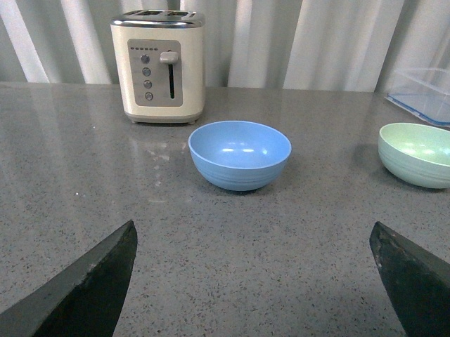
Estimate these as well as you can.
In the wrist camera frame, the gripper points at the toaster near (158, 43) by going up.
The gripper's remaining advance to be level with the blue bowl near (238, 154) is thirty-one centimetres.
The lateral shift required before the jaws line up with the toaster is eleven centimetres to the left.
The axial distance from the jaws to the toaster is forty-one centimetres.
